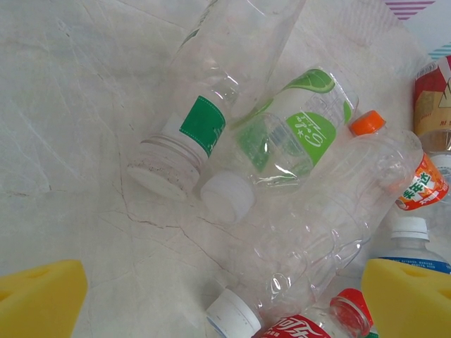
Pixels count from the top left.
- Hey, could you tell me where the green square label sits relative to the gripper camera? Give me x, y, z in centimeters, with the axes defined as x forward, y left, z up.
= (16.0, 1.2, 2.7)
